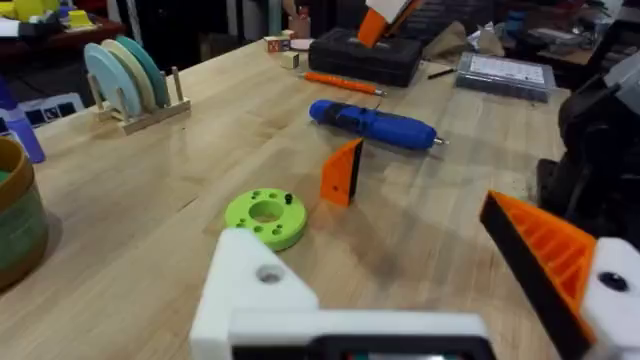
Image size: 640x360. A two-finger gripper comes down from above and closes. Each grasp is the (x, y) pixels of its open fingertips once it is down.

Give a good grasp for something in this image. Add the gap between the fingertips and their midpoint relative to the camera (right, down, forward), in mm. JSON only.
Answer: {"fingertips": [[323, 154], [360, 172]], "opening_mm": 53, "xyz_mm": [28, -24, 429]}

